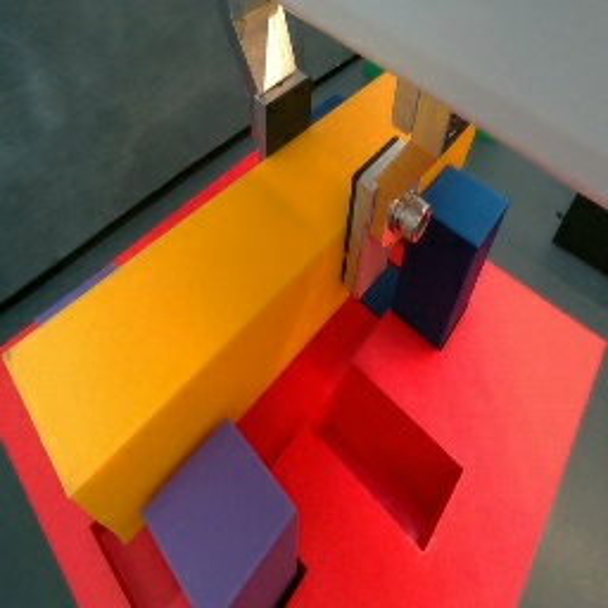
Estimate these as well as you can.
Input: Find the depth of the surface at x=490, y=281. Answer in a sentence.
Output: The range from the camera to the surface at x=490, y=281 is 21.2 cm.
Input: Estimate depth: the surface at x=271, y=236. Answer in a sentence.
Output: The surface at x=271, y=236 lies at roughly 11.6 cm from the camera.
Input: closest to cam between the surface at x=17, y=545 and the surface at x=96, y=364? Answer in a sentence.
Output: Checking the surface at x=17, y=545 against the surface at x=96, y=364, the one with less depth is the surface at x=96, y=364.
Input: Can you tell if the surface at x=131, y=409 is more than 6 cm away from the camera?
Output: Yep.
Input: 6 cm — is the surface at x=160, y=317 closer than that to the camera?
Output: Nope.
Input: Calculate the distance from the surface at x=96, y=364 to the surface at x=160, y=317. Answer in a sentence.
Output: A straight line from the surface at x=96, y=364 to the surface at x=160, y=317 would be 1.7 cm long.
